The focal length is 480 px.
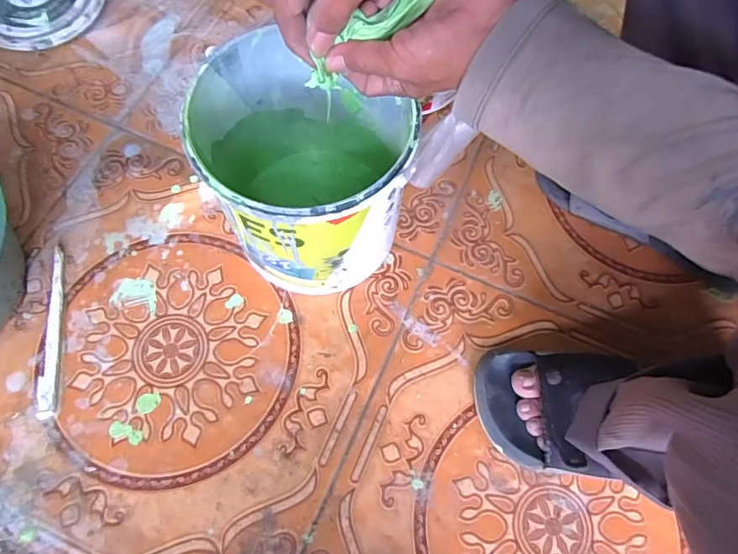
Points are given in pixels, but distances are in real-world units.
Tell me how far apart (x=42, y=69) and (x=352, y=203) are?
0.517m

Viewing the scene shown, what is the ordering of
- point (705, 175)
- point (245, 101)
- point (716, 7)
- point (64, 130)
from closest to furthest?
point (705, 175)
point (716, 7)
point (245, 101)
point (64, 130)

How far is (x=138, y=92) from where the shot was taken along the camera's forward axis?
1.958 feet

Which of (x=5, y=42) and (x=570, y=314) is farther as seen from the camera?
(x=5, y=42)

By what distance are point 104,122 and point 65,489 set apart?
404mm

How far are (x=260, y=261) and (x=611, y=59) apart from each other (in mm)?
323

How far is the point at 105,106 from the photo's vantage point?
589mm

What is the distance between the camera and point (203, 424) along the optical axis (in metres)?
0.460

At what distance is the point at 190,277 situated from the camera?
0.513 meters

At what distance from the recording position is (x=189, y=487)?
1.442 feet

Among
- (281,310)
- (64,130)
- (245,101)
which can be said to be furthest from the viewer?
(64,130)

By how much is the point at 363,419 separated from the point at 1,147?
20.45 inches

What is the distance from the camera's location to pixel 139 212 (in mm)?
536

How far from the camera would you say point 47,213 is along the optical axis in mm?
533

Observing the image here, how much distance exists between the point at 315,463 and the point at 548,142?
0.344 metres

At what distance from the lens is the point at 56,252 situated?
1.680ft

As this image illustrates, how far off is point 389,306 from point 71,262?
341mm

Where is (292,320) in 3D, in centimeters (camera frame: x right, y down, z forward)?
(-7.9, 4.5, 49.7)

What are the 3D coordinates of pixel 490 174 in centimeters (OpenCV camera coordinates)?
(14.4, -12.1, 56.3)

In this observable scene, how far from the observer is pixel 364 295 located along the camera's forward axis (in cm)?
50.9

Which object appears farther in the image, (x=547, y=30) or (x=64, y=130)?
(x=64, y=130)

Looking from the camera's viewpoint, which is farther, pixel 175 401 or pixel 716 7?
pixel 175 401

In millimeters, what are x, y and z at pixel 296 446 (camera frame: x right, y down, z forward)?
(-68, 161, 456)
